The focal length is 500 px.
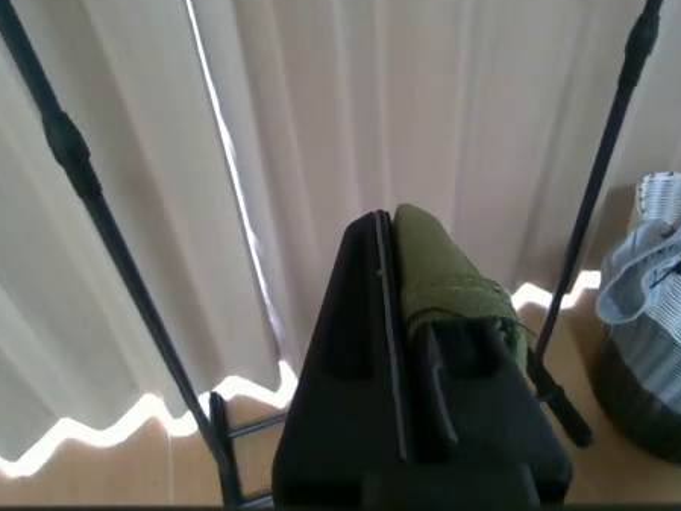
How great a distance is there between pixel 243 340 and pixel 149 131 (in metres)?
0.501

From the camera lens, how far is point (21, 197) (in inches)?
28.29

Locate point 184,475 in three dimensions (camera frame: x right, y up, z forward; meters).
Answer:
(-0.340, -0.478, 1.081)

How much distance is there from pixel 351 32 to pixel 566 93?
452 mm

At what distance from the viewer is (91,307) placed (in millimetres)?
917

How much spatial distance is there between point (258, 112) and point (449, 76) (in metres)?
0.303

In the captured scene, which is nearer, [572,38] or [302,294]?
[572,38]

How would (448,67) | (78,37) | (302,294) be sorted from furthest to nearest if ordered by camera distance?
1. (302,294)
2. (448,67)
3. (78,37)

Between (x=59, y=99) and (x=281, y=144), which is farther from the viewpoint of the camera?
(x=281, y=144)

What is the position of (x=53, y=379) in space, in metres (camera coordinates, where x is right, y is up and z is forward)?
(-0.593, -0.257, 1.031)

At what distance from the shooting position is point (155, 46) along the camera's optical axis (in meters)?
0.627

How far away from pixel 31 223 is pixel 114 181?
0.474ft

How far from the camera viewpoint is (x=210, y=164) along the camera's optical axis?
2.447 feet

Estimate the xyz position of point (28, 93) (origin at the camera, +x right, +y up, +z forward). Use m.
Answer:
(-0.377, 0.196, 0.598)

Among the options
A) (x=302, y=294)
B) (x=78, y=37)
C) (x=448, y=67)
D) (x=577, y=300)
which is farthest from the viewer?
(x=577, y=300)

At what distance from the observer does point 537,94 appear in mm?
879

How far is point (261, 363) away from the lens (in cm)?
111.0

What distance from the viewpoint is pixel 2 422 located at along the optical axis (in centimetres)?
107.1

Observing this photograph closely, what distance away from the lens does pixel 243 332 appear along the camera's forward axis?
1.042 m

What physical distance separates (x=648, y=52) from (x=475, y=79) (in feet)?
0.869

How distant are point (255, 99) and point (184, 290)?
42.5 centimetres

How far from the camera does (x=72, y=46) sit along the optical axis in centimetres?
62.0

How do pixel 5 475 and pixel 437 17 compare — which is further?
pixel 5 475
